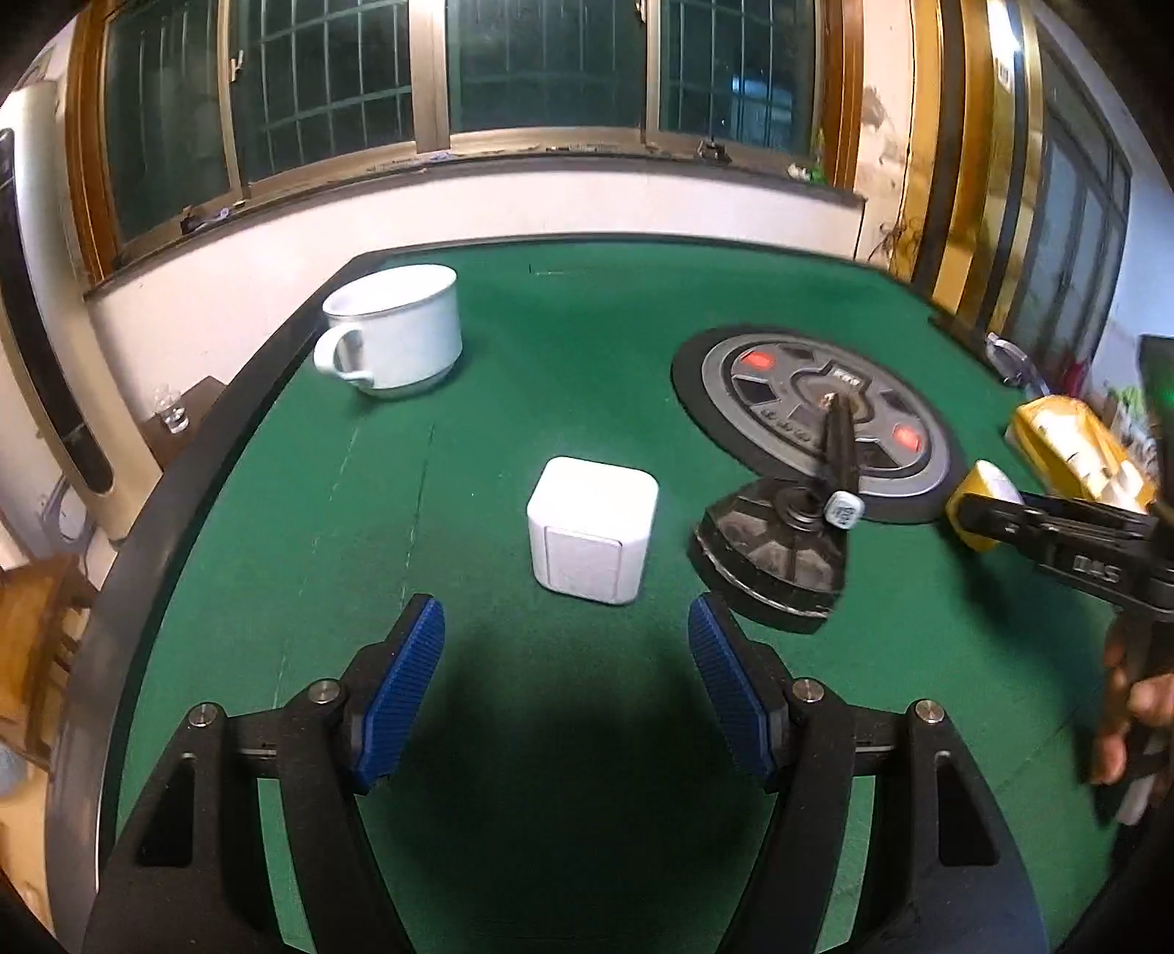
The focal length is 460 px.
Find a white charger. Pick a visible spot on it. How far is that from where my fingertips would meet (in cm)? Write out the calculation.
Where the fingertips would meet: at (564, 600), depth ≈ 13.1 cm
White charger: at (588, 511), depth ≈ 13.3 cm
Ahead = object depth − fingertip depth = 13.3 − 13.1 = 0.2 cm
Right of the fingertips ≈ 0.7 cm
Down from the fingertips ≈ -2.6 cm
Total distance = √(ahead² + right² + down²) = √(0.2² + 0.7² + (-2.6)²) = 2.7 cm
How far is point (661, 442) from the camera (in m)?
0.228
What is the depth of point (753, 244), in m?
0.590
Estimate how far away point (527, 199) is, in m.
1.037
